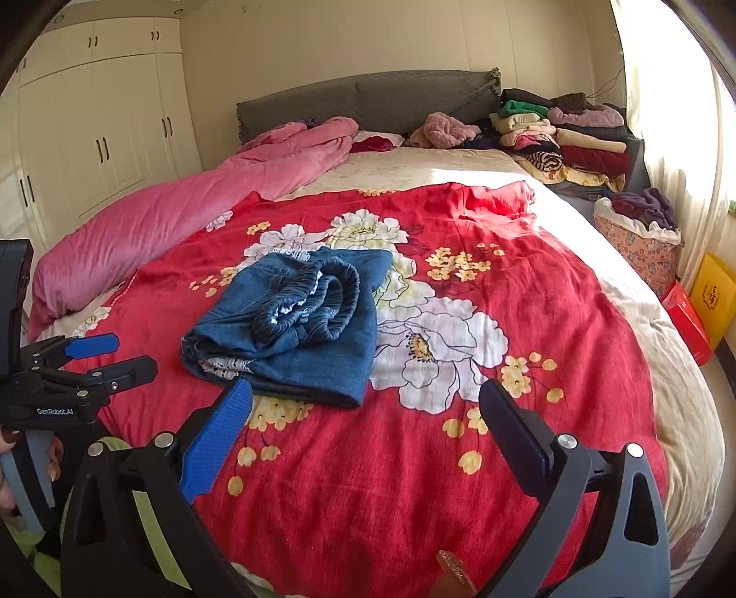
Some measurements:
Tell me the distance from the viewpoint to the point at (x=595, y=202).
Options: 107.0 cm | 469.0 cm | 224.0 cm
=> 107.0 cm
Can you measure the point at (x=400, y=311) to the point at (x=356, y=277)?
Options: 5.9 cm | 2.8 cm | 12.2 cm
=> 5.9 cm
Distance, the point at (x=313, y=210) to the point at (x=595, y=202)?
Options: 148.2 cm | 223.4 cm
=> 148.2 cm
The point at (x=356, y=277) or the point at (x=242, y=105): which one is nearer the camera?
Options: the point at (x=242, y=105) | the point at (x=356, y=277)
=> the point at (x=356, y=277)
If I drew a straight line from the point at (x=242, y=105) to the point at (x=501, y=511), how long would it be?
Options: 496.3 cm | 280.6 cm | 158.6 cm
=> 280.6 cm
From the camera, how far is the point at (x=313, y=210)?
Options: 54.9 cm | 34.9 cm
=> 54.9 cm
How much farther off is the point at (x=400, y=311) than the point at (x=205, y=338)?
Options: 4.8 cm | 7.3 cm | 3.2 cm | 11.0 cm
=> 7.3 cm
